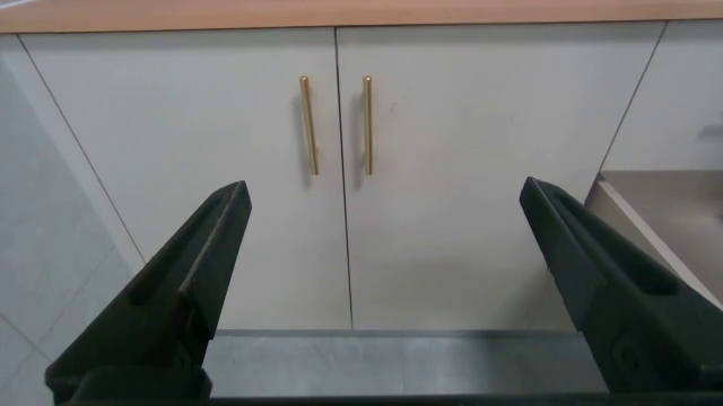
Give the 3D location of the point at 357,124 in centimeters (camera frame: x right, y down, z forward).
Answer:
(0.2, -12.2, 52.5)

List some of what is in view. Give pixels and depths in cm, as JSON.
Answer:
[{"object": "cabinet doors", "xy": [453, 169], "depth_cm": 56.9}]

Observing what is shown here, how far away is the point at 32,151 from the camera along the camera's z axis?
0.52 metres

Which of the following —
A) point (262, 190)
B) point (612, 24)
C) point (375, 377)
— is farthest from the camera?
point (375, 377)

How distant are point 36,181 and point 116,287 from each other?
255mm

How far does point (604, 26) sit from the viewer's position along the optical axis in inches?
17.15

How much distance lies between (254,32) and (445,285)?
0.57 metres

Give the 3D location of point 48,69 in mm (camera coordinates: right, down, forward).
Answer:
(-413, -190, 488)

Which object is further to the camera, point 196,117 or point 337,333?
point 337,333

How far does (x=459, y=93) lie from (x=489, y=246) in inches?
12.13

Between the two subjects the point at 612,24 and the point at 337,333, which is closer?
the point at 612,24

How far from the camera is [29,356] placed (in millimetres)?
523

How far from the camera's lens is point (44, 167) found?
21.31 inches

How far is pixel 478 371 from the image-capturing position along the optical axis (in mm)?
868

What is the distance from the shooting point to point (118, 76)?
0.49m

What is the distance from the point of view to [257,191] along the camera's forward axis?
0.60 meters

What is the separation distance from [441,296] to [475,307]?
88 mm

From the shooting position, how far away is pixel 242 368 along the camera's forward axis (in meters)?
0.89
